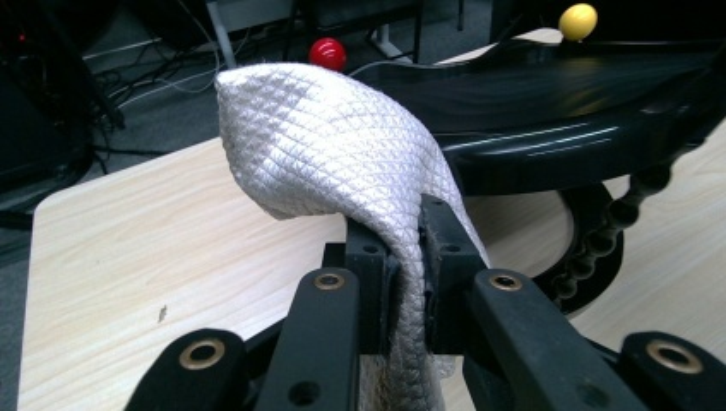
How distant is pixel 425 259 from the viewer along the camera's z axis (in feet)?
0.290

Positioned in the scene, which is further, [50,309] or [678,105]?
[50,309]

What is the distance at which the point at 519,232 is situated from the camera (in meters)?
0.364

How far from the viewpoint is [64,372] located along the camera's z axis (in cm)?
29.2

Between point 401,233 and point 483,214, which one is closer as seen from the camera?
point 401,233

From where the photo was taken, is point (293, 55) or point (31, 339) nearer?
point (31, 339)

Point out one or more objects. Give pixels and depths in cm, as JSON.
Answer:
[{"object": "white cloth", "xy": [343, 146], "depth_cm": 9.1}]

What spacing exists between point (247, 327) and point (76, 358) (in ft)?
0.455

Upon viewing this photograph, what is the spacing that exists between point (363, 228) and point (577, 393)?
0.056 m

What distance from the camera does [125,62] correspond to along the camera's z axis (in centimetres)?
183.0

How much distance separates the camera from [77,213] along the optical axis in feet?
1.324

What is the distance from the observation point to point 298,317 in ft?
0.202

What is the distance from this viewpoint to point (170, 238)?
0.375 meters

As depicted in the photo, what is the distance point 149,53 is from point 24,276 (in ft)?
4.116

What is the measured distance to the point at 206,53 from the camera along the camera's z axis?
1.843 meters

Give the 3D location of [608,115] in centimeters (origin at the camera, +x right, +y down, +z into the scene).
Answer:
(9.7, -3.5, 14.3)

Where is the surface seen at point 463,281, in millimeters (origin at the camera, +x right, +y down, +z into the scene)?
(21, 16, 78)

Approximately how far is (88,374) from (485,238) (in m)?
0.359
